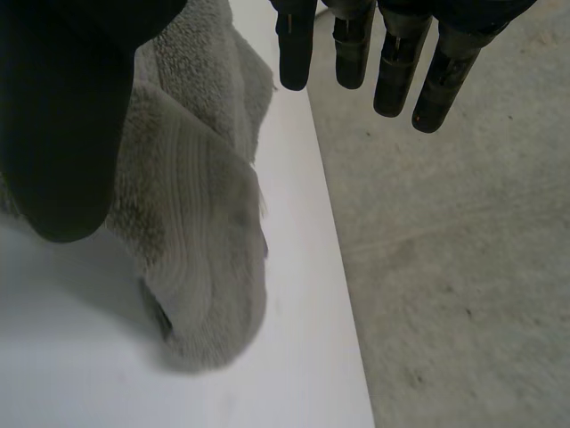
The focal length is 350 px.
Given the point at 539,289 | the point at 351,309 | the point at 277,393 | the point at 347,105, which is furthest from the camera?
the point at 347,105

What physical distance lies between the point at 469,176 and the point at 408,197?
0.10 metres

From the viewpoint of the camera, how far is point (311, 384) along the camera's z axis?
0.39 meters

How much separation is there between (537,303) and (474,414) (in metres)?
0.17

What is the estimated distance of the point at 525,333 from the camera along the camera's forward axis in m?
0.45

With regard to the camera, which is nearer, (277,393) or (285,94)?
(277,393)

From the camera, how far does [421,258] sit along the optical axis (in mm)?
546

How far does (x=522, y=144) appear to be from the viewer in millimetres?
525

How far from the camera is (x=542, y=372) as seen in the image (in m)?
0.43

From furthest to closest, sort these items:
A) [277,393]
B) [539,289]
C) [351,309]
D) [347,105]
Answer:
[347,105] → [351,309] → [539,289] → [277,393]

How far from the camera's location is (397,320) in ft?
1.76

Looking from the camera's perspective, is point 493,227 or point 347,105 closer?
point 493,227

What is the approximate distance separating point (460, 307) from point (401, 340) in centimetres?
9.8

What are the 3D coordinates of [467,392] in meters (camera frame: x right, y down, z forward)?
(0.248, 0.243, 0.465)

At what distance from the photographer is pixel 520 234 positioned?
49.0 centimetres

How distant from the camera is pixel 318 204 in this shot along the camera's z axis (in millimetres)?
596

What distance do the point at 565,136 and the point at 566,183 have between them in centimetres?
7.2

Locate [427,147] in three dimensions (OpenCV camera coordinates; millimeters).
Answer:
(249, -108, 597)

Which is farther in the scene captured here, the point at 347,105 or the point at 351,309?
the point at 347,105

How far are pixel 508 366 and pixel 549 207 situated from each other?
22.3cm

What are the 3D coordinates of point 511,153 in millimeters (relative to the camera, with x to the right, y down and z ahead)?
(349, -87, 528)

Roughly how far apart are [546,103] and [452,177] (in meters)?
0.17

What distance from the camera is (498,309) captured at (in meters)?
0.48
